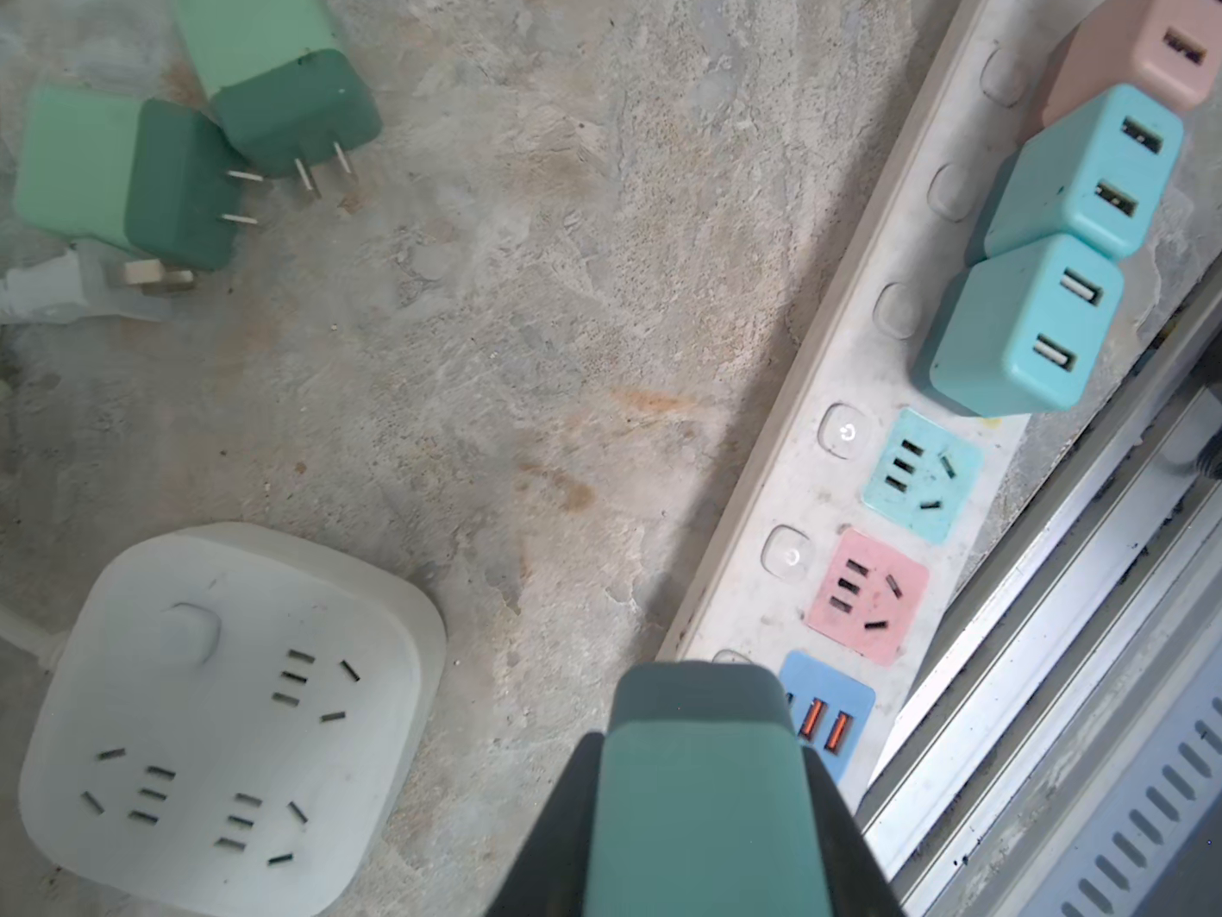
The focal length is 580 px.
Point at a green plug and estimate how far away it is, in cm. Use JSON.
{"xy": [128, 167], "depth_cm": 16.9}
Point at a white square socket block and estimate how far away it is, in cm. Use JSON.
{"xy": [249, 670], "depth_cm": 17.0}
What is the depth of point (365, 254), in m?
0.202
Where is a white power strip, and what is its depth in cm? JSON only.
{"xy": [847, 405], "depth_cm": 19.0}
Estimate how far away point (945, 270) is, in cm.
19.5
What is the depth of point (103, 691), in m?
0.166
